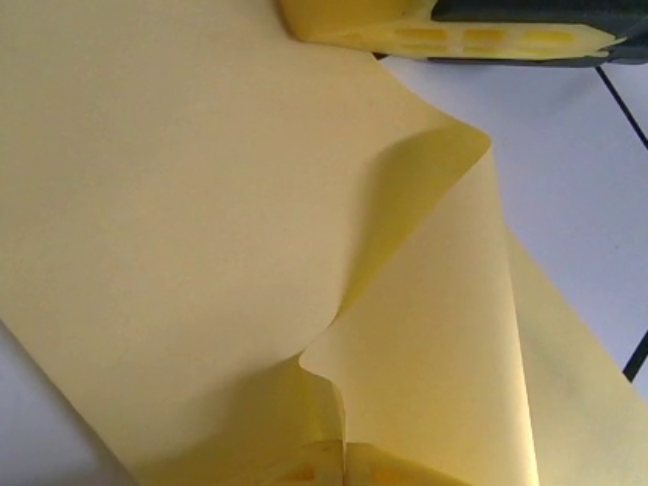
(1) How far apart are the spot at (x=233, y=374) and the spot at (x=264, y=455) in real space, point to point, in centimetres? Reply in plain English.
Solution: The straight-line distance between the spot at (x=233, y=374) and the spot at (x=264, y=455) is 1.4 cm.
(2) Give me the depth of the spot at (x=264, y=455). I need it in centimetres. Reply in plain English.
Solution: The spot at (x=264, y=455) sits 9.6 cm from the camera.
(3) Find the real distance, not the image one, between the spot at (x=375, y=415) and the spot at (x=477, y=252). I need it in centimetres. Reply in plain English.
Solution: A string stretched from the spot at (x=375, y=415) to the spot at (x=477, y=252) would measure 4.3 cm.
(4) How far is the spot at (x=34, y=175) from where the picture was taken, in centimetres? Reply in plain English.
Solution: The spot at (x=34, y=175) is at a depth of 9.2 cm.
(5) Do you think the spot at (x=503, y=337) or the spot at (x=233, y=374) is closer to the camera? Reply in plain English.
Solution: From the camera's viewpoint, the closer of the spot at (x=503, y=337) and the spot at (x=233, y=374) is the spot at (x=233, y=374).
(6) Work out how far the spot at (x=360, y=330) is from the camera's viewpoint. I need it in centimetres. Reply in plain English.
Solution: The z-distance from the camera to the spot at (x=360, y=330) is 11.1 cm.
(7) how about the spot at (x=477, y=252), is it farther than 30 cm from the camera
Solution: No
